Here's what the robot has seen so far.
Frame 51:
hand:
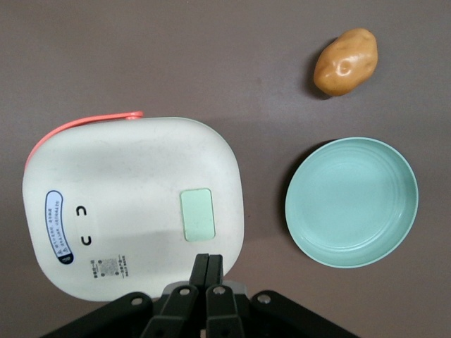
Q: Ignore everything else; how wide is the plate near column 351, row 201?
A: 19.7 cm
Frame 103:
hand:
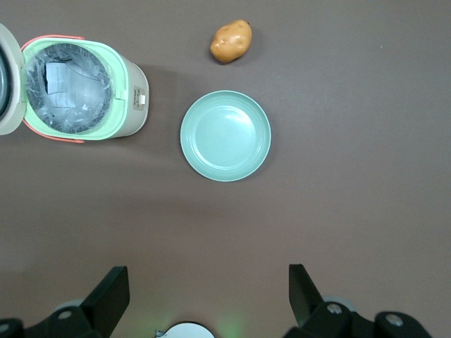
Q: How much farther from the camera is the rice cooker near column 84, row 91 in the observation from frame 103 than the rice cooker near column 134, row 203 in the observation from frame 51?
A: 21.2 cm
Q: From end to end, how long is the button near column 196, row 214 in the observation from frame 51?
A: 4.4 cm
